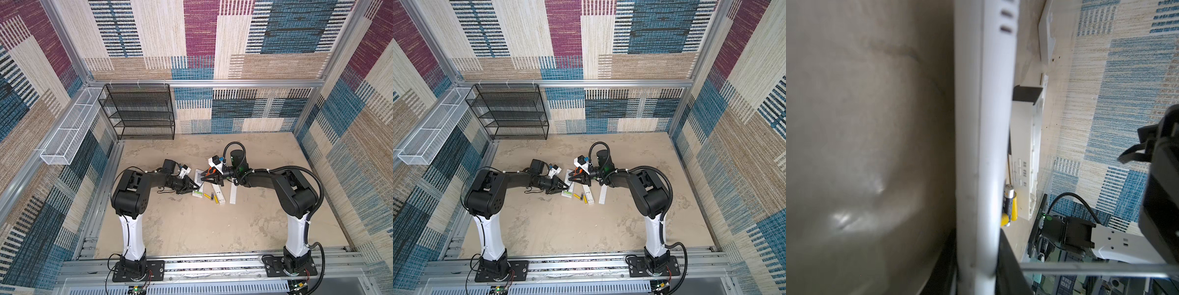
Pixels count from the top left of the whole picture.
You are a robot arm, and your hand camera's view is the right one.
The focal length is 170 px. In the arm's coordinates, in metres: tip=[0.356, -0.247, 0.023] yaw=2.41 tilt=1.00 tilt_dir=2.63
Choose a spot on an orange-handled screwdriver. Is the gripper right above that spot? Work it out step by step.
Orange-handled screwdriver: at (1094, 272)
Where the gripper would land: (958, 230)
Error right in the picture ≈ 0.053 m
Error up in the picture ≈ -0.037 m
Picture right, in the arm's axes = (cos(yaw), sin(yaw)) = (cos(2.41), sin(2.41)) = (-0.744, 0.668)
Picture up, in the arm's axes = (-sin(yaw), cos(yaw)) = (-0.668, -0.744)
Move = error right × picture right + error up × picture up = 0.053 × (-0.744, 0.668) + (-0.037) × (-0.668, -0.744) = (-0.015, 0.063) m
Target = tip + move = (0.356, -0.247) + (-0.015, 0.063) = (0.341, -0.184) m
Distance to move = √((-0.015)² + 0.063²) = 0.065 m
Lined up (within 0.02 m)? 0.065 ≥ 0.02, so no
